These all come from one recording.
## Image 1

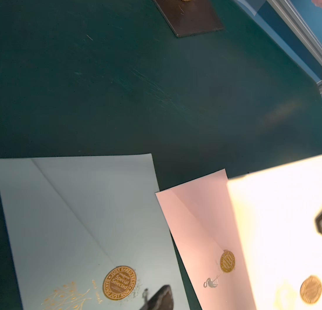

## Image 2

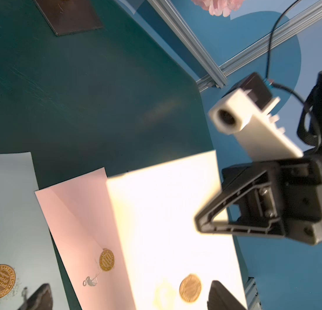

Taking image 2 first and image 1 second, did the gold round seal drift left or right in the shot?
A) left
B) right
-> B
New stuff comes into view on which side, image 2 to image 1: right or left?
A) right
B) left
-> B
